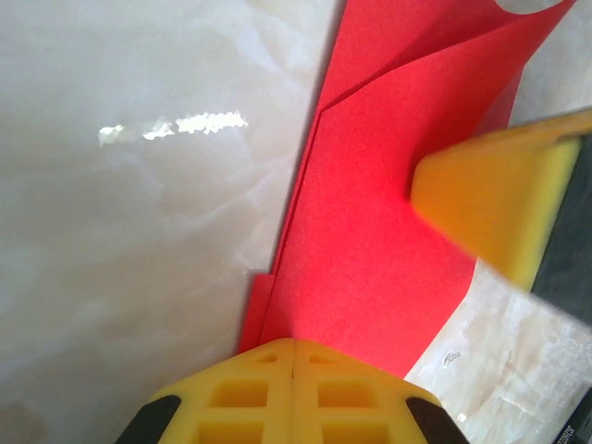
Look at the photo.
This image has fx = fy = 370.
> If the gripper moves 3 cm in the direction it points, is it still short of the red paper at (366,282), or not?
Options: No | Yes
No
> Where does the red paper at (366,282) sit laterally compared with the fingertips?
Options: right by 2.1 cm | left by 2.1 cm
right by 2.1 cm
